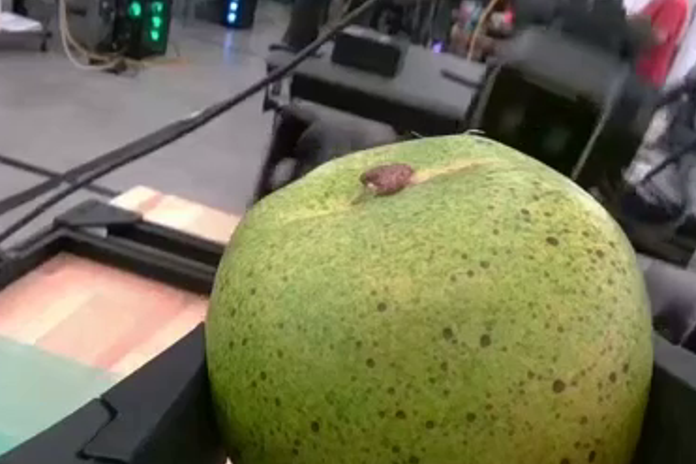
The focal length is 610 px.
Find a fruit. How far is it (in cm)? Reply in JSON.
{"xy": [430, 355], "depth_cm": 7.3}
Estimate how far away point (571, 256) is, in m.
0.078
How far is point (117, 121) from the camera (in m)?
3.381
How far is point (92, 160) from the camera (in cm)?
285.3
